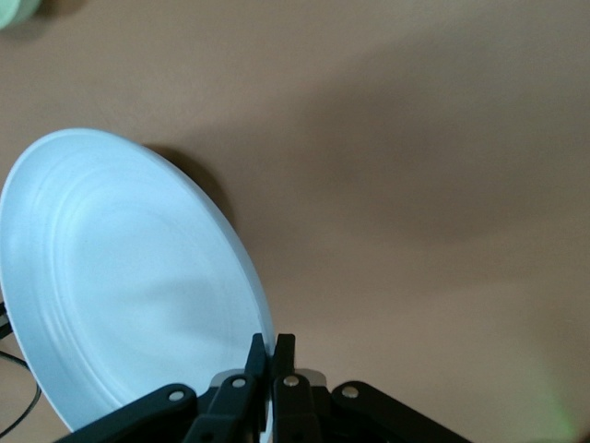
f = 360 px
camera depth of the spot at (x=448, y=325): 425 millimetres.
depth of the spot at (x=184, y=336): 195 millimetres.
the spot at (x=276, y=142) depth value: 378 millimetres.
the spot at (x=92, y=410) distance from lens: 199 millimetres.
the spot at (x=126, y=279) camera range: 197 millimetres.
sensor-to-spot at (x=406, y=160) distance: 356 millimetres.
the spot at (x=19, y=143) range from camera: 447 millimetres.
